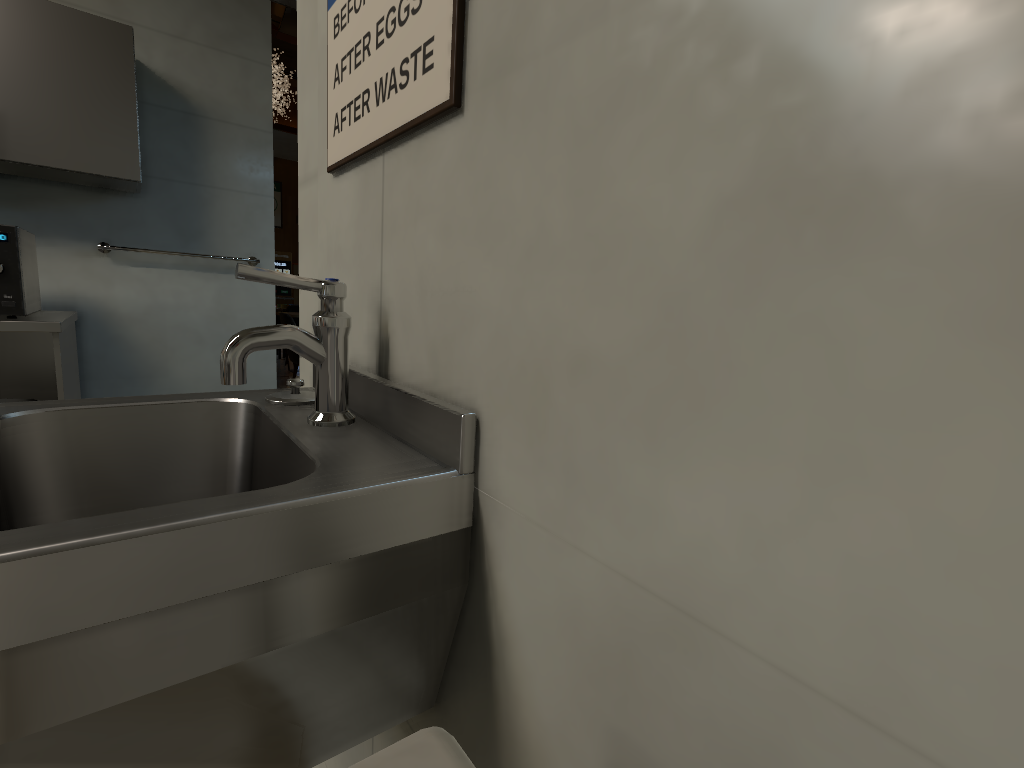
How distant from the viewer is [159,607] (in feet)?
0.911

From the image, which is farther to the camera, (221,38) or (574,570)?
(221,38)

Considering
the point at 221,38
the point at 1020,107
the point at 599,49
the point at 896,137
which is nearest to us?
the point at 1020,107

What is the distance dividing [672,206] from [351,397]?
0.437m

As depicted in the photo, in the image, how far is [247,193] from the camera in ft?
7.897

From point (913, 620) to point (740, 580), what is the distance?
0.063m

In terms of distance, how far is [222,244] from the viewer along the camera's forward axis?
2.379 meters

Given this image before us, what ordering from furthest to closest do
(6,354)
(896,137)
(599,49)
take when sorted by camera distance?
(6,354), (599,49), (896,137)

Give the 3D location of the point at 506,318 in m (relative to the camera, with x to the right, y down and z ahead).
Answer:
(-0.004, -0.047, 0.354)

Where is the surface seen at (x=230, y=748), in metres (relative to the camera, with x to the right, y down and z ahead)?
(-0.195, 0.252, 0.342)

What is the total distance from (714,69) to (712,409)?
15.3 centimetres

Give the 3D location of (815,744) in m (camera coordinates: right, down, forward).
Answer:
(0.124, 0.147, 0.202)

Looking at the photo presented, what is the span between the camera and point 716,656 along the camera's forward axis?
0.236 metres

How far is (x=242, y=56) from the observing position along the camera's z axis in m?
2.305

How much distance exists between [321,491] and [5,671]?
0.166m

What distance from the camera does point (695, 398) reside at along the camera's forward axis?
0.780 ft

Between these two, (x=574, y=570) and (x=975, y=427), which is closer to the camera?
(x=975, y=427)

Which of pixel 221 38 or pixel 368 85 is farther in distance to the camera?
pixel 221 38

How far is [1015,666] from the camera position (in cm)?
15.4

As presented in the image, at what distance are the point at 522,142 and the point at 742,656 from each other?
31.9cm

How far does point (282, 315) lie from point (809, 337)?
188.89 inches

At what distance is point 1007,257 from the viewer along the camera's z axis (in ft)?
0.496

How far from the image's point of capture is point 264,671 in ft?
1.073
